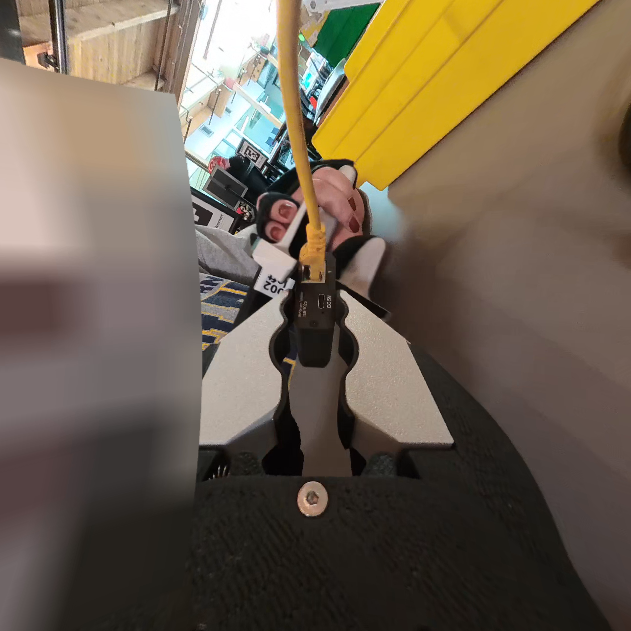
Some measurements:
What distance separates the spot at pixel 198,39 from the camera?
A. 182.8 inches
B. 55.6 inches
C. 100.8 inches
A
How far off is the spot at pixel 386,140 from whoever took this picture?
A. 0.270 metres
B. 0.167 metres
A
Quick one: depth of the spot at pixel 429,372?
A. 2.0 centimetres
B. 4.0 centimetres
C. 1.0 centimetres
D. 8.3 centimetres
D
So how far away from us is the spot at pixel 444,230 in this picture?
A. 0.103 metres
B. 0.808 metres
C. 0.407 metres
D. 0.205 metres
D
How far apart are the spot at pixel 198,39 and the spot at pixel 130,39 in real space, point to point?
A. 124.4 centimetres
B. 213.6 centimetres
A
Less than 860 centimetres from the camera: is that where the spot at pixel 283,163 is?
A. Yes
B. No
A
